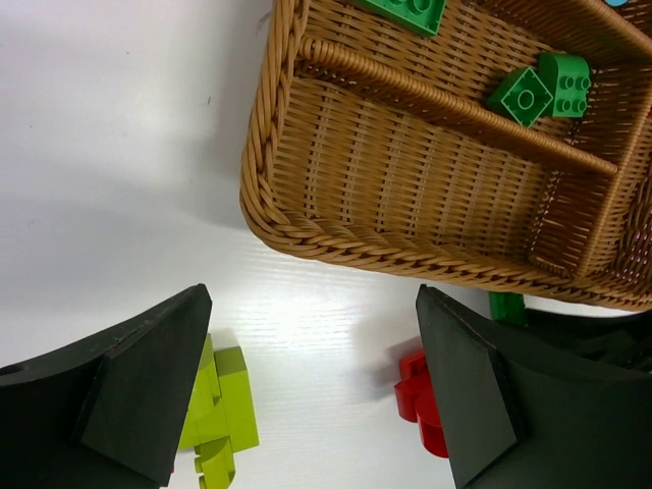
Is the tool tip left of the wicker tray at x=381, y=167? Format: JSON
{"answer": true}

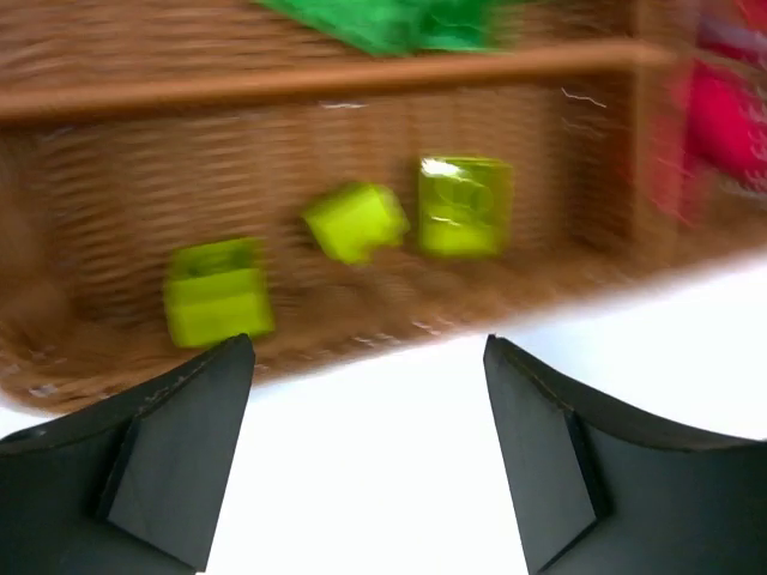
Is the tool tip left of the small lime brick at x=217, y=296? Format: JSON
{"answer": false}

